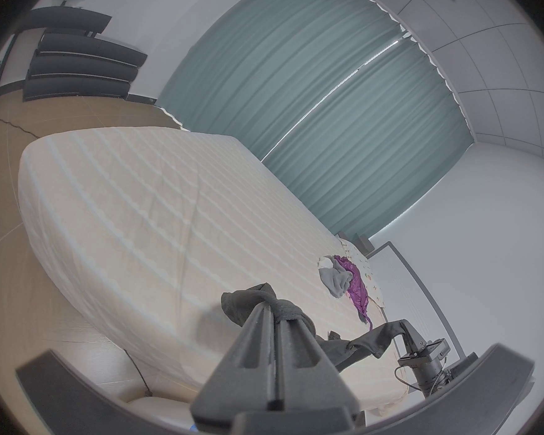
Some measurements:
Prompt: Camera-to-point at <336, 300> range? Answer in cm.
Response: 69 centimeters

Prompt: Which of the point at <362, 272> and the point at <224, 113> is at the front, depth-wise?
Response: The point at <362, 272>

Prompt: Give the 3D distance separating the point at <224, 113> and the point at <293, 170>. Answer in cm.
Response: 103 centimeters

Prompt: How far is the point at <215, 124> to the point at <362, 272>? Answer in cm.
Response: 213 centimeters

